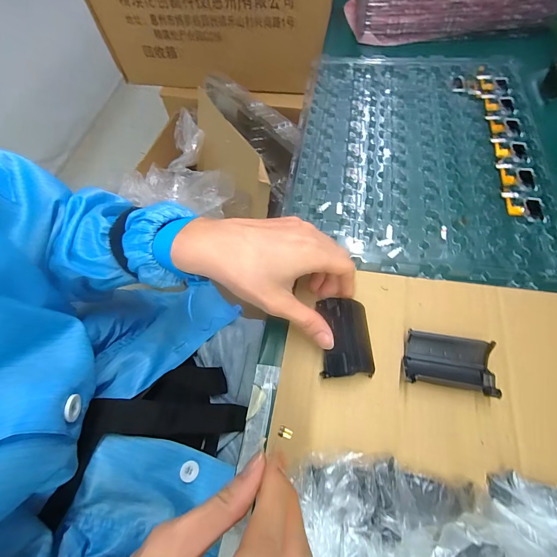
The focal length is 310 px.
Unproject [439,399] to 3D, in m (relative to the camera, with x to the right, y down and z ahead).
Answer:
(0.137, 0.103, 0.259)

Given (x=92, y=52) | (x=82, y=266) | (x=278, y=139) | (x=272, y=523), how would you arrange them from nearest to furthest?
(x=272, y=523) < (x=82, y=266) < (x=278, y=139) < (x=92, y=52)

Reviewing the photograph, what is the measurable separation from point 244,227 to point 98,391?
0.801 ft

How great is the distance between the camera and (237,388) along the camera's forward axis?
39.9 centimetres

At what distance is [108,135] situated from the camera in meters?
1.21

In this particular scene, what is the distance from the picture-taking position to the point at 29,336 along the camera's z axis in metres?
0.25

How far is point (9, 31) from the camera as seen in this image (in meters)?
1.01

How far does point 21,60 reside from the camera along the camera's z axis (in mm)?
1066

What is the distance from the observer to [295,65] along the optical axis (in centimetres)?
72.2

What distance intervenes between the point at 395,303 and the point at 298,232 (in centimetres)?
12.8

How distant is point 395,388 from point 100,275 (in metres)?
0.29

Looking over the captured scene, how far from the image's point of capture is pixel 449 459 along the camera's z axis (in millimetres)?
237

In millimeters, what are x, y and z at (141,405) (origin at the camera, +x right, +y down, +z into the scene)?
(-141, 132, 322)

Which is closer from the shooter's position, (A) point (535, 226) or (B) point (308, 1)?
(A) point (535, 226)

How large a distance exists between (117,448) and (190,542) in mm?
202

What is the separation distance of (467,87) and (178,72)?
655mm

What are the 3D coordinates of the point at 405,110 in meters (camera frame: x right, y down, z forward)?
(0.180, -0.238, 0.435)

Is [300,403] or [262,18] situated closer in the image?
[300,403]

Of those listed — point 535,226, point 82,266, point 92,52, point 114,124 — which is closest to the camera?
point 82,266

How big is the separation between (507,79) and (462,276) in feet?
1.12

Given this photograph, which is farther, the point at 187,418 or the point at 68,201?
the point at 187,418

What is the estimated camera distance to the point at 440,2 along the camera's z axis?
1.564 ft

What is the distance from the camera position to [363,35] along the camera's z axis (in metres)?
0.52
